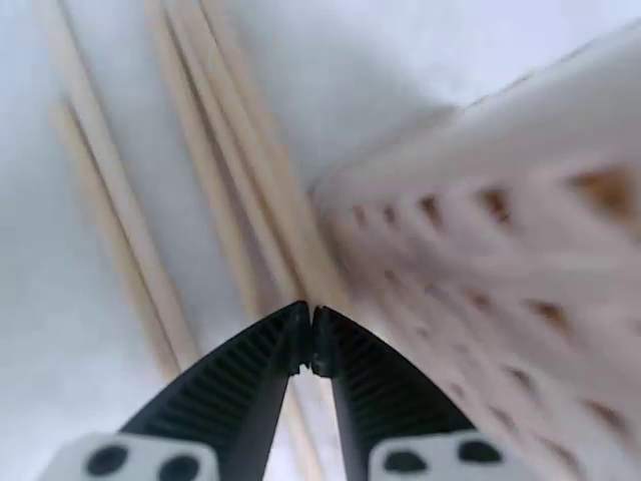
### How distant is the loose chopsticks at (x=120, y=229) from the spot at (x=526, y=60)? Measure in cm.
about 14.4 cm

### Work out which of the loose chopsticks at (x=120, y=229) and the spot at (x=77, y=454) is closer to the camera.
the spot at (x=77, y=454)

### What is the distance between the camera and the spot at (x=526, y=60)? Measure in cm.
about 15.9 cm

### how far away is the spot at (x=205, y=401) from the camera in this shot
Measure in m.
about 0.090 m

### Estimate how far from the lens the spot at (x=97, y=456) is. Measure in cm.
about 7.2 cm

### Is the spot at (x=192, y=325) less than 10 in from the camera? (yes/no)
yes

